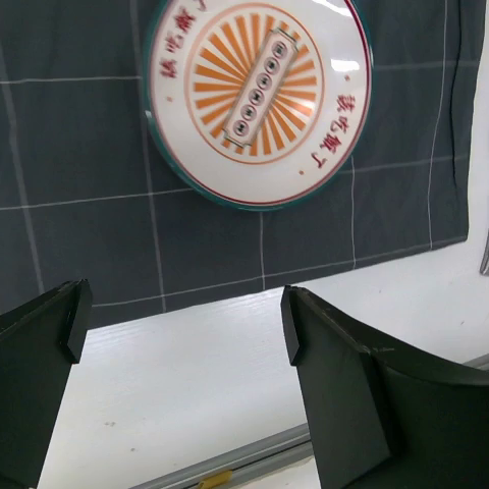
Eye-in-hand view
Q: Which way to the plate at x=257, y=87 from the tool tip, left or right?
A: Right.
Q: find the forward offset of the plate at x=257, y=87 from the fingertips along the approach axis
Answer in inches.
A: Approximately 9.1in.
